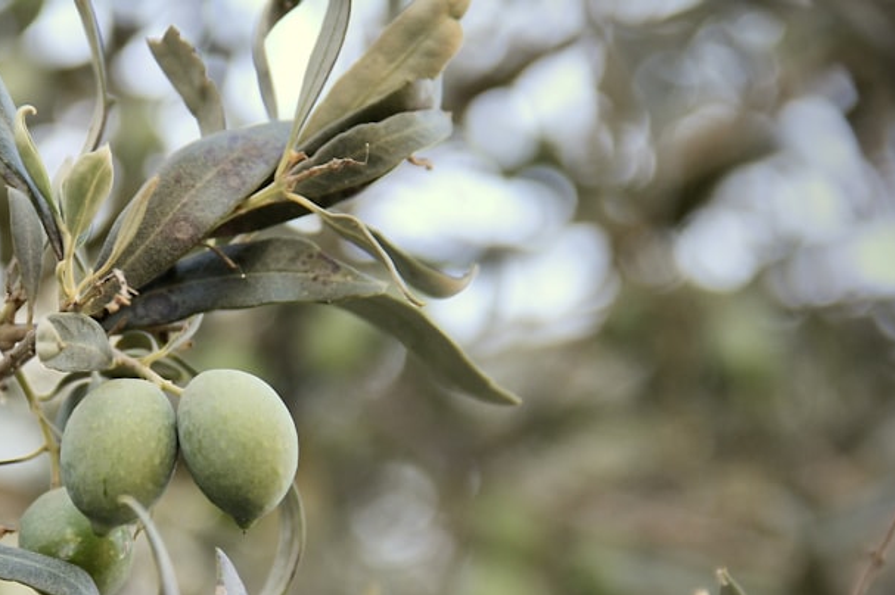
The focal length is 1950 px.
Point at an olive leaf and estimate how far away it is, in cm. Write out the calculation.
Pixel: (245, 283)
Edges: (106, 318), (378, 280)
Size in pixels = √((378 − 106)² + (318 − 280)²) = 275 px
True size ≈ 4.4 cm
Depth = focal length × true size ÷ size in pixels = 1950 × 4.4 ÷ 275 = 31.2 cm
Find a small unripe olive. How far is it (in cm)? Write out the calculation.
Pixel: (238, 442)
Edges: (213, 368), (261, 516)
Size in pixels = √((261 − 213)² + (516 − 368)²) = 156 px
True size ≈ 2.3 cm
Depth = focal length × true size ÷ size in pixels = 1950 × 2.3 ÷ 156 = 28.8 cm
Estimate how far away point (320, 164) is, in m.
0.32
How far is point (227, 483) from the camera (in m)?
0.29
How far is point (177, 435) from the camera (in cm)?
30.0
